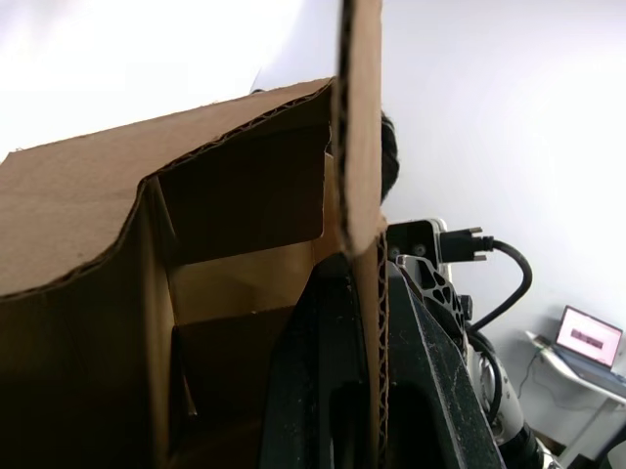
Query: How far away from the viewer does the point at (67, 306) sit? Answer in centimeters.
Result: Approximately 10.5 cm.
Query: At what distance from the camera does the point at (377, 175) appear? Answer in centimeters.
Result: Maybe 6.5 cm.
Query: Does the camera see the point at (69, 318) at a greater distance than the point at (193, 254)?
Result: No
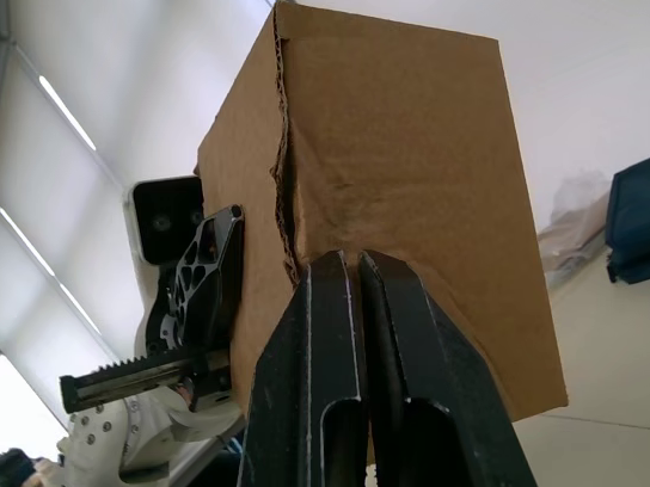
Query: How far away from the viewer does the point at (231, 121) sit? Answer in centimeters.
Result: Approximately 14.6 cm.
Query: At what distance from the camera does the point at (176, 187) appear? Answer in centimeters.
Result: Maybe 22.5 cm.
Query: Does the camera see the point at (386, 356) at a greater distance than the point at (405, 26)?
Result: No
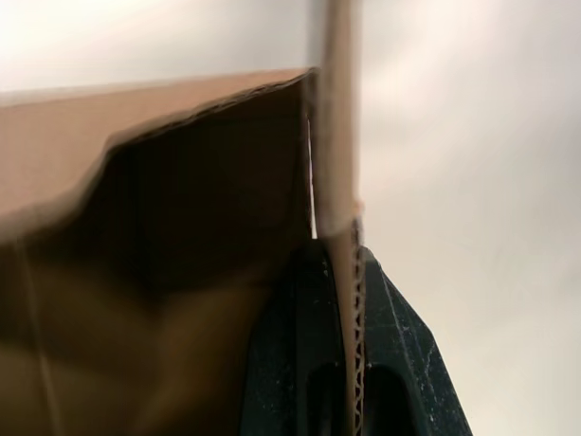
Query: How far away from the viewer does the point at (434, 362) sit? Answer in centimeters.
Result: Approximately 6.2 cm.
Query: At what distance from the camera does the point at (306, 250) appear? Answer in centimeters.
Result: Maybe 8.2 cm.
